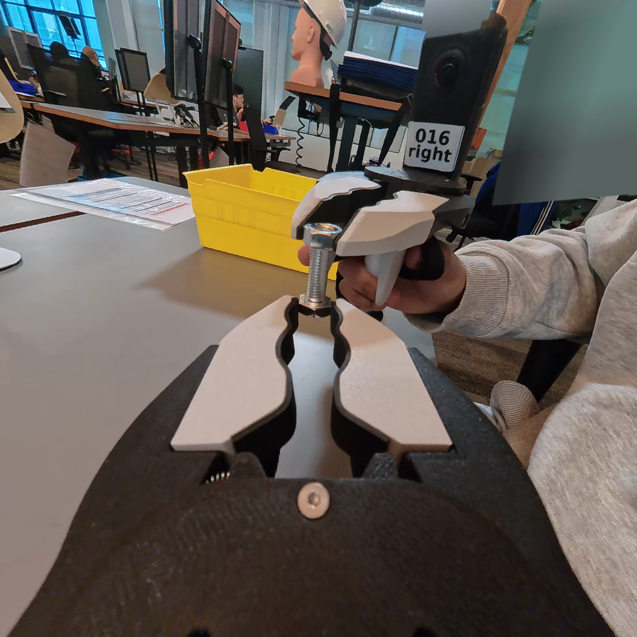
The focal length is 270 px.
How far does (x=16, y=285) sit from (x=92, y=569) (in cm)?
36.4

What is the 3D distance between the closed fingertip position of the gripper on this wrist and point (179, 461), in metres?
0.10

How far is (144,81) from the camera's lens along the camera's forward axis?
2.69 metres

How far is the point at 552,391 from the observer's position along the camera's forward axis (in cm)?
126.2

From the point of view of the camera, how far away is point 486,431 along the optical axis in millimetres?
66

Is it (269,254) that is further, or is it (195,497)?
(269,254)

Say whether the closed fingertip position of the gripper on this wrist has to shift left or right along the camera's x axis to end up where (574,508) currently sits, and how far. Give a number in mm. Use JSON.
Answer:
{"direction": "right", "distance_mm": 159}

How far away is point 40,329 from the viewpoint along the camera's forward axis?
23.4 centimetres

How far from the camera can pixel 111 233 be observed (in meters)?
0.41

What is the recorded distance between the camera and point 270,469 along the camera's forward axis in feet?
0.56

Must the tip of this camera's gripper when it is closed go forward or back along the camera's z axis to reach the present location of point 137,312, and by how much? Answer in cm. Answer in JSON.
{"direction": "forward", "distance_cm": 12.9}

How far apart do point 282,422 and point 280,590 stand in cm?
3.4

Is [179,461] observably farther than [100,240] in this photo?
No

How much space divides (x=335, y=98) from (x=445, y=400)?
1732 mm

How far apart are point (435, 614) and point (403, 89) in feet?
5.94

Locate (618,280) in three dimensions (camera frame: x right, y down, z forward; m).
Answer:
(0.256, -0.032, 0.227)

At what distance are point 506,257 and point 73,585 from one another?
33.1cm

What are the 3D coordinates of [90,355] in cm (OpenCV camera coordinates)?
(-18.8, 3.0, 22.0)

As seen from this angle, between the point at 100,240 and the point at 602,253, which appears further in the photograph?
the point at 100,240

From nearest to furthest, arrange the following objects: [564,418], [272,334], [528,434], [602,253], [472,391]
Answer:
[272,334]
[564,418]
[528,434]
[602,253]
[472,391]

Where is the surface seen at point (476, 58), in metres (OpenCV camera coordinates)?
(0.089, -0.147, 0.151)

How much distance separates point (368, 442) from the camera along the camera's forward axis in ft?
0.22

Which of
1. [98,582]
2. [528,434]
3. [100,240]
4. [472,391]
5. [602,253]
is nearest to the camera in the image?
[98,582]

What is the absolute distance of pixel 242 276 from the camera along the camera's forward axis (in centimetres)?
36.9

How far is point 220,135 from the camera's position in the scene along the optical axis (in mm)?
2735

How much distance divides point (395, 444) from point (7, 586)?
18.2cm

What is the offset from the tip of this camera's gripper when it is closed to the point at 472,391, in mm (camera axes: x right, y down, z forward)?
(753, 368, 1159)
